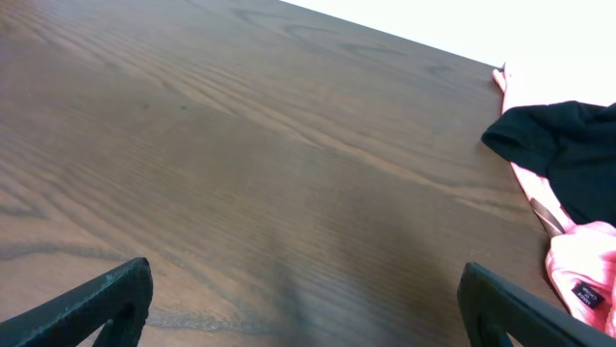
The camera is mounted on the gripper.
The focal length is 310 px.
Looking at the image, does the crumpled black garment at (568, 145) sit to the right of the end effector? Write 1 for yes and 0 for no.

1

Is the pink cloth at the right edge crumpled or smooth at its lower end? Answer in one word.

Crumpled

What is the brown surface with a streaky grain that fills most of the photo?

It is a wooden tabletop.

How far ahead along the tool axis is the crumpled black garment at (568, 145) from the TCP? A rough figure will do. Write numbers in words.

Ten inches.

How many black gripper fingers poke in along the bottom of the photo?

There are two black gripper fingers.

